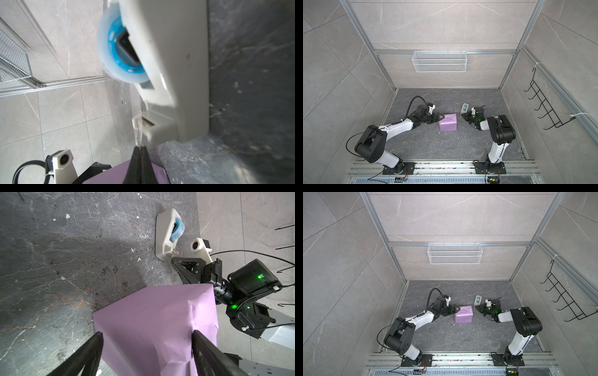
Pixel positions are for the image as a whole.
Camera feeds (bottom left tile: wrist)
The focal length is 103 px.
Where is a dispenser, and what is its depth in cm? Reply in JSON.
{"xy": [165, 236], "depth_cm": 25.5}
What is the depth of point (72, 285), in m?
0.138
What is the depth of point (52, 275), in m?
0.124
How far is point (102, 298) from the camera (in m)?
0.166
